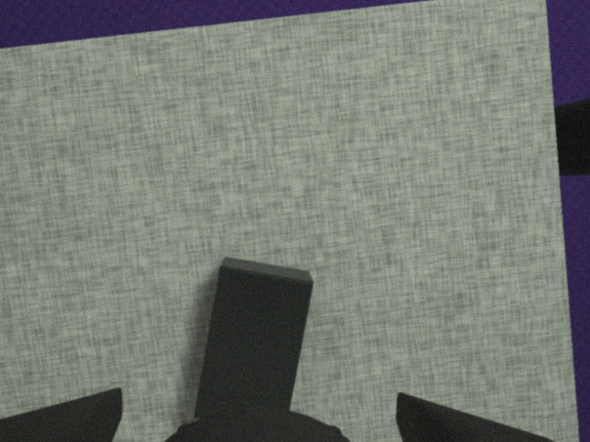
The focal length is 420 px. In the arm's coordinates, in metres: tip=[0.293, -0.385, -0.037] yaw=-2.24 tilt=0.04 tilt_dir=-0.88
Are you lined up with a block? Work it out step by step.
Block: pixel (254, 337)
Where the gripper would land: (261, 344)
Gap right in the image ≈ -0.003 m
Gap up in the image ≈ 0.004 m
Image right, in the arm's axes = (cos(yaw), sin(yaw)) = (cos(-2.24), sin(-2.24)) = (-0.620, -0.784)
Image up, in the arm's axes = (-sin(yaw), cos(yaw)) = (0.784, -0.620)
Move = gap right × image right + gap up × image up = -0.003 × (-0.620, -0.784) + 0.004 × (0.784, -0.620) = (0.005, 0.000) m
Goal = tip + move = (0.293, -0.385) + (0.005, 0.000) = (0.298, -0.385) m
Distance to move = √(0.005² + 0.000²) = 0.005 m
Lined up (within 0.02 m)? 0.005 < 0.02, so yes
